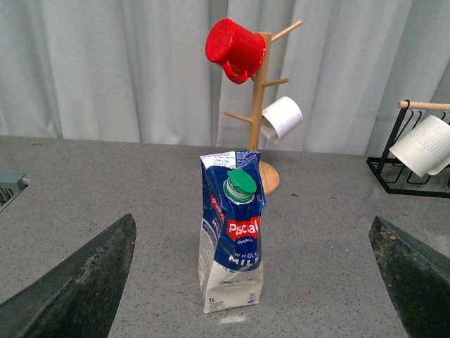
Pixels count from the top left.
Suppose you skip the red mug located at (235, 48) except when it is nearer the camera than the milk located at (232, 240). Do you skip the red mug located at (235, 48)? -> yes
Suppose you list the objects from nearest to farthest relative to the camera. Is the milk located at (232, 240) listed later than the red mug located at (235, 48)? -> no
